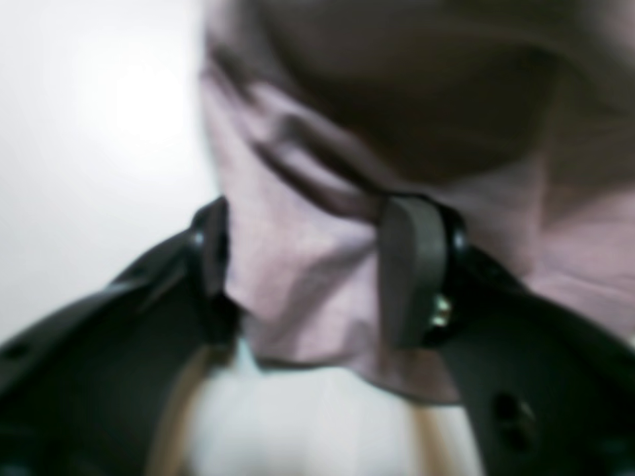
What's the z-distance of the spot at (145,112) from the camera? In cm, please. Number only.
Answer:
10.8
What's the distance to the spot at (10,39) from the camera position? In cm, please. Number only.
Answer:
10.0
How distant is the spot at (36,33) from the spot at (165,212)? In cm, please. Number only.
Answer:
6.3
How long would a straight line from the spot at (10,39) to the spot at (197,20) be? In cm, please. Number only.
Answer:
5.2
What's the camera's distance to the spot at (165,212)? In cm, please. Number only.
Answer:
10.6
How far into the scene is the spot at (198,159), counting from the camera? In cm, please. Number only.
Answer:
10.9
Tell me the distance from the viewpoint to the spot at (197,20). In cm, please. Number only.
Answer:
11.5
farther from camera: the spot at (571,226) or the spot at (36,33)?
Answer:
spot at (571,226)
